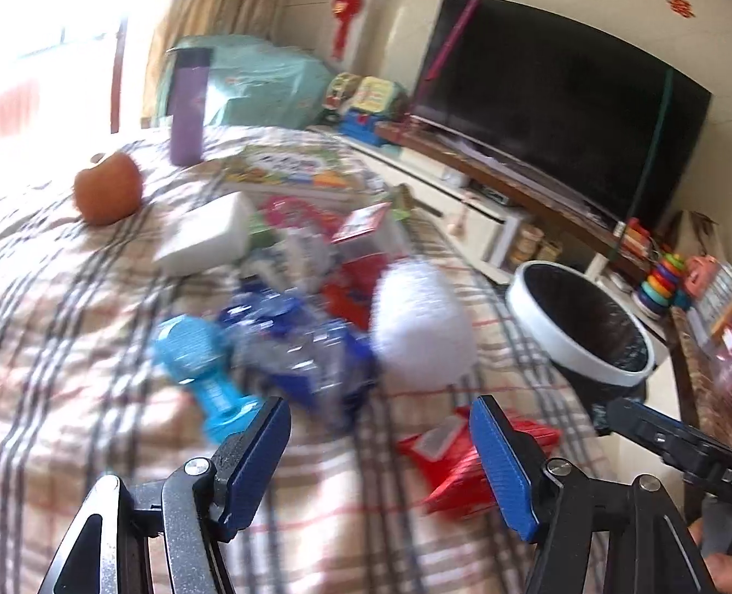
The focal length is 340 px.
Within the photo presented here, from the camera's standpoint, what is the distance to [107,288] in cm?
22.1

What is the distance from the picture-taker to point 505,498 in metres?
0.07

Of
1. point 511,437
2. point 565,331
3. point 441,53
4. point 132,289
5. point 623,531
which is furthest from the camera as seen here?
point 441,53

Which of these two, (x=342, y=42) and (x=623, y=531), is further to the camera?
(x=342, y=42)

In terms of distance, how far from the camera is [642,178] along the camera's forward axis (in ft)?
2.71

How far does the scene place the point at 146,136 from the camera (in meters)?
0.53

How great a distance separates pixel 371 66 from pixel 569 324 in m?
1.94

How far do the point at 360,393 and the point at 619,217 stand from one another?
1.31 m

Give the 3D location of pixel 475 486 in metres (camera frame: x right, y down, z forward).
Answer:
(0.053, 0.091, 0.139)

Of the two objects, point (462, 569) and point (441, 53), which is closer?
point (462, 569)

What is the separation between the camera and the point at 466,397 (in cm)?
22.9

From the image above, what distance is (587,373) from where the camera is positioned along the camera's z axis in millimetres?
259

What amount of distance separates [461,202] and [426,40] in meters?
1.04

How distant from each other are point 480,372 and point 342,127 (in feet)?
5.55

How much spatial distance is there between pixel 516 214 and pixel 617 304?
0.92 meters

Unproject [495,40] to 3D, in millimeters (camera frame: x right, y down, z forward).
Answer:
(541, -1117, 1058)

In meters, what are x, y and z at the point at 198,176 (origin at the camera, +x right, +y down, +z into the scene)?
(-0.234, -0.170, 0.411)

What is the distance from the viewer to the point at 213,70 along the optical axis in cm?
140.3

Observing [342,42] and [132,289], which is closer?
[132,289]

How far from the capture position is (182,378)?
0.18 meters

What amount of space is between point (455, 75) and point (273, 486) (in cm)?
164.6

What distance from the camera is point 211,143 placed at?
1.763 ft

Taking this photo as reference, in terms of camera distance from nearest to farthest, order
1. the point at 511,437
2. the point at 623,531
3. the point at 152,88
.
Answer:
the point at 623,531 → the point at 511,437 → the point at 152,88
